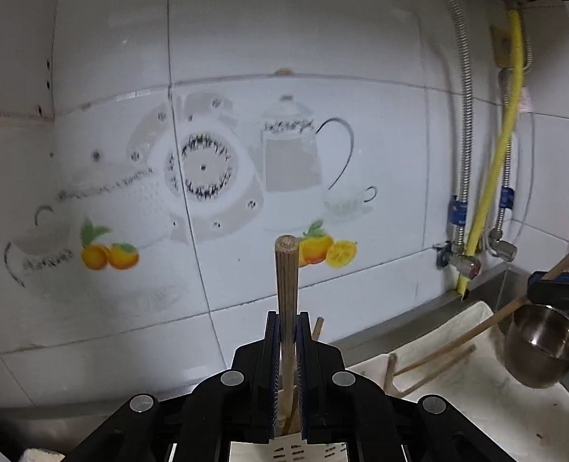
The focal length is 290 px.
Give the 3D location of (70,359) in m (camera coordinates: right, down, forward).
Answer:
(-0.276, 0.160, 0.274)

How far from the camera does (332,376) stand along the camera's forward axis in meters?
0.077

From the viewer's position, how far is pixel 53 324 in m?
0.255

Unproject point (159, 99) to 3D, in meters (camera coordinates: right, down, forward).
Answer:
(-0.119, -0.127, 0.243)

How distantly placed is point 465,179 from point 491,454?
417 millimetres

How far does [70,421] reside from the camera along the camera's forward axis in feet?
0.860

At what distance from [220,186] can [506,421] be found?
1.807 feet

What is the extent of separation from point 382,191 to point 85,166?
0.346m

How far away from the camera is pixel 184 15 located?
22.2cm

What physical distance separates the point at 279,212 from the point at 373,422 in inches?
10.83

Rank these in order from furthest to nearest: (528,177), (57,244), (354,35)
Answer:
(528,177)
(354,35)
(57,244)

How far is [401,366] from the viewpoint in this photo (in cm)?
43.9

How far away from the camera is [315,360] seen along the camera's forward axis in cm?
8.6

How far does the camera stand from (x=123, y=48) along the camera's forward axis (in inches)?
8.31

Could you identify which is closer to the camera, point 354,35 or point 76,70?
point 76,70

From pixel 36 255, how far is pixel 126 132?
16.6 centimetres

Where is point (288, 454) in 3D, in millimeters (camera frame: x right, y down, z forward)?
(4, 249, 258)

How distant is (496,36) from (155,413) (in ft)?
2.247

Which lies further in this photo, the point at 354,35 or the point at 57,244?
the point at 354,35

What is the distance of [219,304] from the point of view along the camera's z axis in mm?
330

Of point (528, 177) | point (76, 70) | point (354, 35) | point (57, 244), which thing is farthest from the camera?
point (528, 177)

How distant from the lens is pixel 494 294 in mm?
548

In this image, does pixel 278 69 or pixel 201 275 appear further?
pixel 201 275
